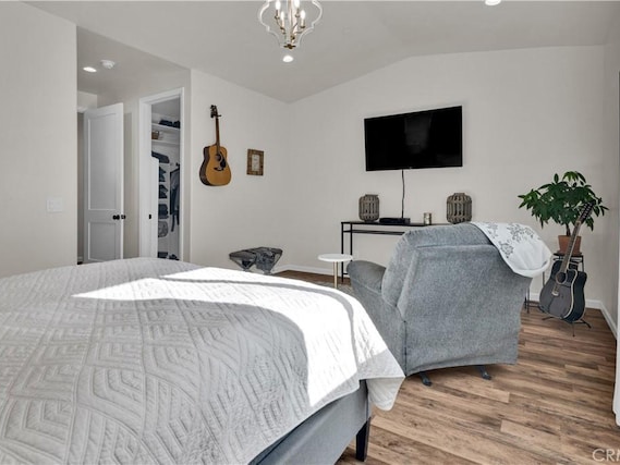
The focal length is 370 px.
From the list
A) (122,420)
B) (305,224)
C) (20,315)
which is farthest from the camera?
(305,224)

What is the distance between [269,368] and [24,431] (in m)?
0.46

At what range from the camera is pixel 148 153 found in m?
4.43

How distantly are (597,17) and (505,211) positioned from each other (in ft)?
6.23

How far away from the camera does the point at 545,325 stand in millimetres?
3203

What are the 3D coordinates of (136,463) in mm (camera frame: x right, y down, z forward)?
(-261, 348, 568)

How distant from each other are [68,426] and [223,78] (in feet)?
14.5

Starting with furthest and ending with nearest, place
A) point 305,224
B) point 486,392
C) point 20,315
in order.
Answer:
point 305,224
point 486,392
point 20,315

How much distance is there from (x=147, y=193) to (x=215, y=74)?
1.59 meters

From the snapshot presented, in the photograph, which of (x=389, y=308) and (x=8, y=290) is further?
(x=389, y=308)

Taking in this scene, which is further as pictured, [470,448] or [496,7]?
[496,7]

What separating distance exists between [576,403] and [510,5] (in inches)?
122

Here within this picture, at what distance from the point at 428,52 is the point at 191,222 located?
3.40 metres

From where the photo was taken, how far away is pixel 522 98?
4.04 m

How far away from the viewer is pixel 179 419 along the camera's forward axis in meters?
0.64

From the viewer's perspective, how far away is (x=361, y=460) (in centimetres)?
146

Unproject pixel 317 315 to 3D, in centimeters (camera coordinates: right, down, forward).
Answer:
(2, 25, 111)

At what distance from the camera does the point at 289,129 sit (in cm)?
562

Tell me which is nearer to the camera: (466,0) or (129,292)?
(129,292)

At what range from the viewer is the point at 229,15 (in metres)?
3.28

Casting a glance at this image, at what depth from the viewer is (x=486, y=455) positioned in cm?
149

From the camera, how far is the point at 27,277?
1.46 meters

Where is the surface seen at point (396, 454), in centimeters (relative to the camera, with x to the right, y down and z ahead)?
(35, 90, 150)
